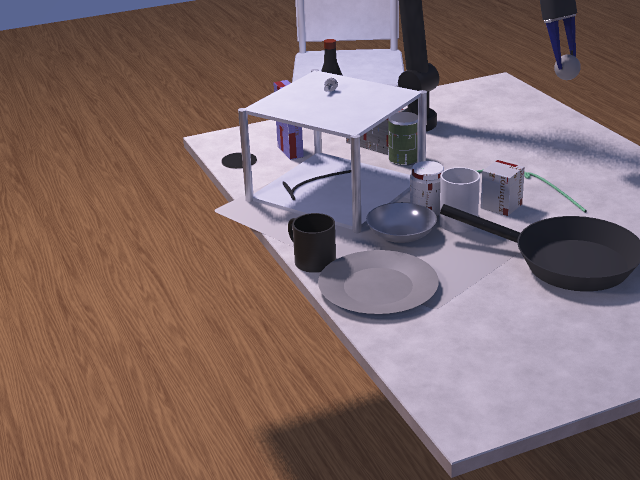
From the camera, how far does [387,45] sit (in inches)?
222.25

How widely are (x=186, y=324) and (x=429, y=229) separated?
1446 millimetres

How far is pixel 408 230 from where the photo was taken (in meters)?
2.11

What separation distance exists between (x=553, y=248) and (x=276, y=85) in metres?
0.80

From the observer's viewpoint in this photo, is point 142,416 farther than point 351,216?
Yes

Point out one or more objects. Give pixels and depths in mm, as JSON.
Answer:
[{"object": "pan", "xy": [569, 249], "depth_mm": 2016}, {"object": "plate", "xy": [378, 281], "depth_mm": 1937}]

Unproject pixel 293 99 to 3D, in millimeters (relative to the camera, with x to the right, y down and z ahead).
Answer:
(-58, -307, 2199)

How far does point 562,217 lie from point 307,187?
0.58 metres

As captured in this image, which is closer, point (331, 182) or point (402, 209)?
point (402, 209)

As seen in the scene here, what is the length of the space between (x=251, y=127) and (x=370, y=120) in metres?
0.62

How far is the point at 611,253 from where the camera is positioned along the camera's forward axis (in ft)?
6.55

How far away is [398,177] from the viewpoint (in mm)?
2318

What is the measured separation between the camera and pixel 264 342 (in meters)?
3.19

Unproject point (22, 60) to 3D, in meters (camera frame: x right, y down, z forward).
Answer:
(-1.671, -1.008, 5.657)

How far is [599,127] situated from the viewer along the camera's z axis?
254.4cm

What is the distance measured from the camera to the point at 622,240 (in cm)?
199.5

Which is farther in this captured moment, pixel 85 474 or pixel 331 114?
pixel 85 474

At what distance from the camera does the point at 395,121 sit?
7.699 feet
